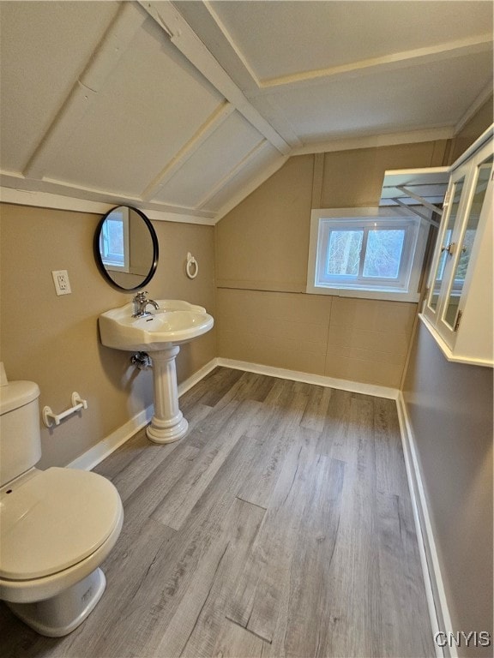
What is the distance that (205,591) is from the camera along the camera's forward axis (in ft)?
3.59

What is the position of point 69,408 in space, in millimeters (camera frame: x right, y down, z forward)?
(-1000, 446, 1517)

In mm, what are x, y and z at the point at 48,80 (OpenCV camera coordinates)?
(-659, -827, 896)

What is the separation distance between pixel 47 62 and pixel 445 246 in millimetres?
1834

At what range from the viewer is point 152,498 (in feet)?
4.89

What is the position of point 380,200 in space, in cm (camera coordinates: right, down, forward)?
(101, -97, 204)

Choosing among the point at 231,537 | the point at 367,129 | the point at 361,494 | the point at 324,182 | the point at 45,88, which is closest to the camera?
the point at 45,88

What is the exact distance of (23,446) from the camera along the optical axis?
1.10 meters

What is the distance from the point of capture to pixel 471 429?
39.8 inches

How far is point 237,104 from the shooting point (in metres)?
1.42

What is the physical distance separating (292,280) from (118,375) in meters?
1.66

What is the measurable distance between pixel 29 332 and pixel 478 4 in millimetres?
2155

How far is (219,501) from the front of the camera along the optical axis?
1474 millimetres

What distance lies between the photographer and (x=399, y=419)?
2.16 metres

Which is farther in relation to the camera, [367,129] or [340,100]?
[367,129]

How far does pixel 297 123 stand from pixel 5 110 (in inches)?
61.1

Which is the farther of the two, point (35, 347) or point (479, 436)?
point (35, 347)

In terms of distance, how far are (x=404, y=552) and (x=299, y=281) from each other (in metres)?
1.95

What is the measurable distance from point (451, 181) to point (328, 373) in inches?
68.1

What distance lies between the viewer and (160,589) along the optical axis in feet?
3.62

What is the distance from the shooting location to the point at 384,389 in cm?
246

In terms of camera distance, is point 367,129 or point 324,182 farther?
point 324,182

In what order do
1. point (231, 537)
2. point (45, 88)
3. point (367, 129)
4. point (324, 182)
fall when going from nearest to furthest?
point (45, 88)
point (231, 537)
point (367, 129)
point (324, 182)
